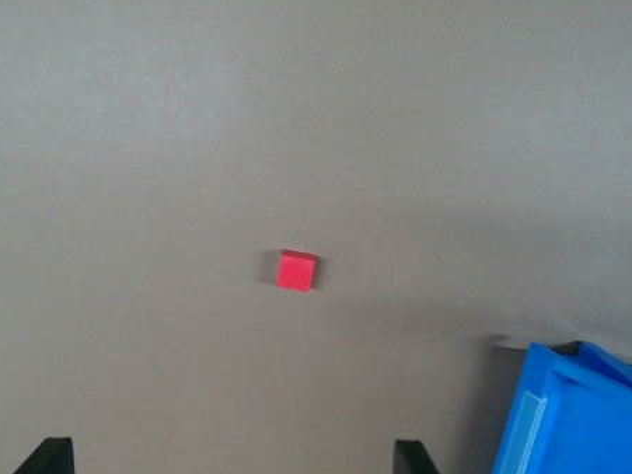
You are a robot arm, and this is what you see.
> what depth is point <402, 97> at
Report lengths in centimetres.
57.9 cm
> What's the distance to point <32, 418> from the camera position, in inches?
24.8 in
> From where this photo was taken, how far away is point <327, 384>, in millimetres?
625 mm
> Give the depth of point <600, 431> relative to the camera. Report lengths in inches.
24.8 in
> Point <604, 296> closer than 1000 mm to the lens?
Yes
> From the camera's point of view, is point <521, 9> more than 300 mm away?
Yes
